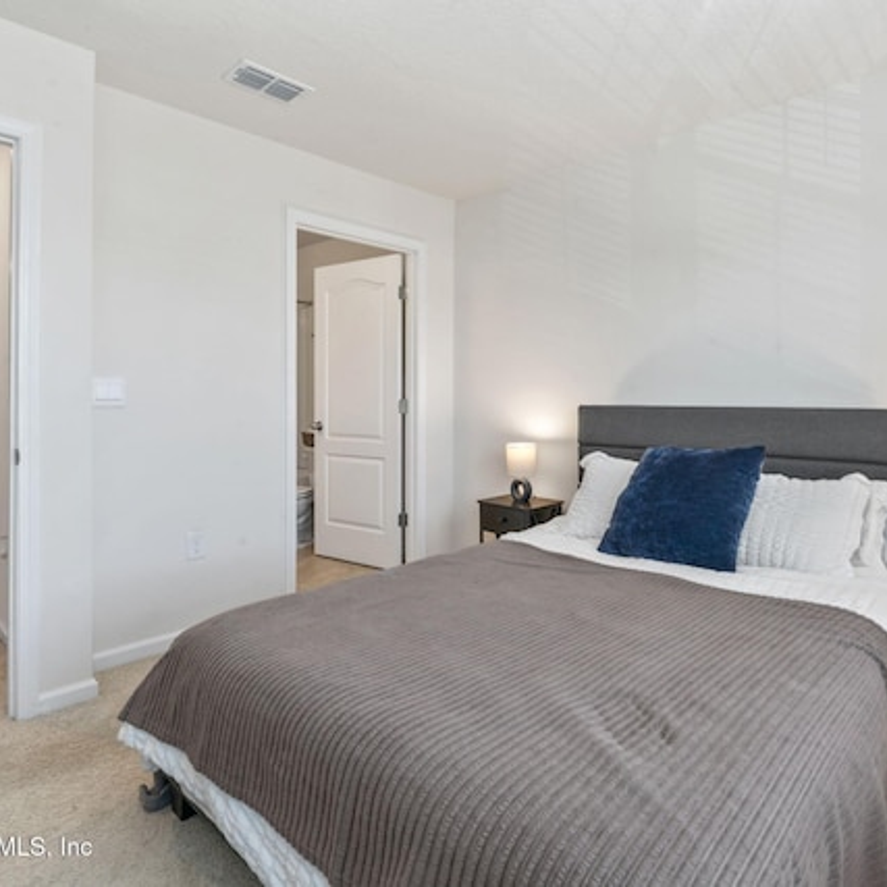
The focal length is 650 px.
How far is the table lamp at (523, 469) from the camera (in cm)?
361.5
